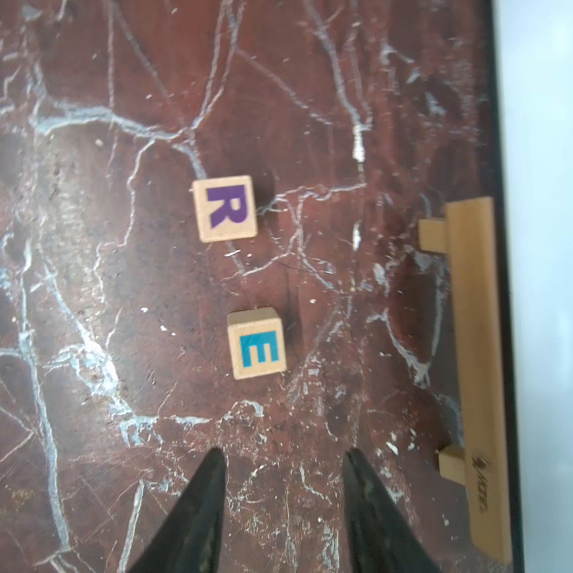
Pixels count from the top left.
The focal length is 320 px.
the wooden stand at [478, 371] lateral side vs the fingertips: Right.
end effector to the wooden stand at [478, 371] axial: 0.072 metres.
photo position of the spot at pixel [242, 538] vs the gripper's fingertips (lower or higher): Lower.
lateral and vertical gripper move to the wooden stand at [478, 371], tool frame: 0.103 metres right, 0.029 metres down.
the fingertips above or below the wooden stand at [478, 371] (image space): Below.
